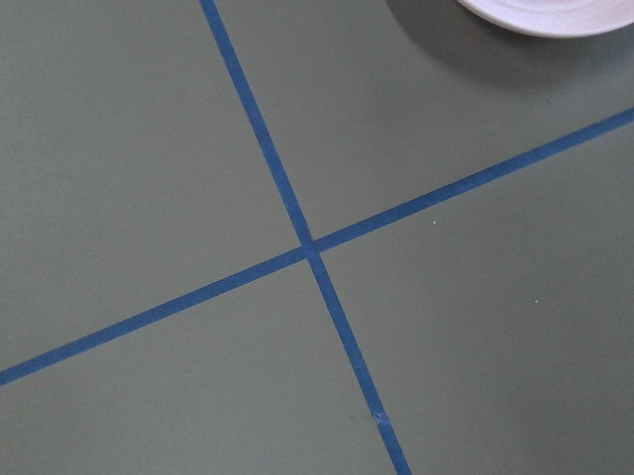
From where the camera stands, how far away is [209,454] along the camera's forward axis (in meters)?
0.342

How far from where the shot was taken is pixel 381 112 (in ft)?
1.124

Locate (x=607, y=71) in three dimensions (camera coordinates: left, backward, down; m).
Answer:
(-0.216, -0.342, -0.126)

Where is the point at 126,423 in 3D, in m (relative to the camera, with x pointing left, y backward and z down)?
(0.142, -0.343, 0.136)

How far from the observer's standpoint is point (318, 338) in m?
0.342

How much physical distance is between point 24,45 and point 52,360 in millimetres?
238

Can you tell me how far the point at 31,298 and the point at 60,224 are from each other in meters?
0.060

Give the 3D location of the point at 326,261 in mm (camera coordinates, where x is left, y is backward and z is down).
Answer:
(-7, -343, 16)

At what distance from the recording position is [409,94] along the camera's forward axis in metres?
0.343

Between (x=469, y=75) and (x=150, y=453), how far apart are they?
36.8 centimetres

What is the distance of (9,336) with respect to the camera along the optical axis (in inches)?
13.50

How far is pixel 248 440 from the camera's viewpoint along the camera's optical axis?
0.342m

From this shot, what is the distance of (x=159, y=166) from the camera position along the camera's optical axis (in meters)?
0.343

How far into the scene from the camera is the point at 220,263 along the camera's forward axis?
34.3 cm

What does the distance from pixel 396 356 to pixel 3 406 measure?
29.6 centimetres

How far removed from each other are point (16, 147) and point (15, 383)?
0.176 meters

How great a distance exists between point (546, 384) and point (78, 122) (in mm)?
399

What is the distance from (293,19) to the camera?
342 mm
